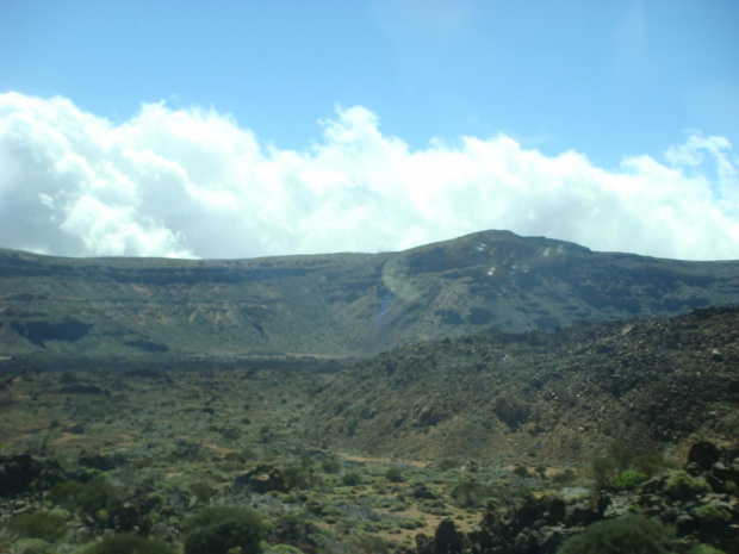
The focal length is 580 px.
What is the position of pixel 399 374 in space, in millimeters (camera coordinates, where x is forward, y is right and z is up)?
(54312, 2825, -9085)

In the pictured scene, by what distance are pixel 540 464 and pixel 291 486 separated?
13.8 metres

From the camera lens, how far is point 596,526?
12016 millimetres

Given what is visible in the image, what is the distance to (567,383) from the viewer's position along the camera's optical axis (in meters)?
38.8

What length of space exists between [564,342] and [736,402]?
22.8 meters

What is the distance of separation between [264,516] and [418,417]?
80.9ft

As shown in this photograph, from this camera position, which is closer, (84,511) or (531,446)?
(84,511)

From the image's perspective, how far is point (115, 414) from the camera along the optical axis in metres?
54.7

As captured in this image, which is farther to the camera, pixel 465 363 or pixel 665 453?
pixel 465 363

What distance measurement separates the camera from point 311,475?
1140 inches

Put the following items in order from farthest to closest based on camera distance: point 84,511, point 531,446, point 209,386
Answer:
point 209,386
point 531,446
point 84,511

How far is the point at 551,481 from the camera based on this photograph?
25.6 m

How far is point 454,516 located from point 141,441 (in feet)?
87.2

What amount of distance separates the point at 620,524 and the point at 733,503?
2.61 metres

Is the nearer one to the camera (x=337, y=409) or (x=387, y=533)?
(x=387, y=533)

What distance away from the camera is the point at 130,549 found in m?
13.0

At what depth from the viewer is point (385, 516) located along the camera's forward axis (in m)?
22.3

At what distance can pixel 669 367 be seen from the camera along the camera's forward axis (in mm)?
33594

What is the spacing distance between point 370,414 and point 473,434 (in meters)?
12.5

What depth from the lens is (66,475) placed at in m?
22.4

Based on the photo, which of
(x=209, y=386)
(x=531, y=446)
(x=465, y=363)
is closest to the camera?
(x=531, y=446)

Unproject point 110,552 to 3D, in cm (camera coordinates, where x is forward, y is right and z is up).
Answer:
(1286, -571, -606)

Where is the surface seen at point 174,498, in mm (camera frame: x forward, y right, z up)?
(21281, -7098, -8075)
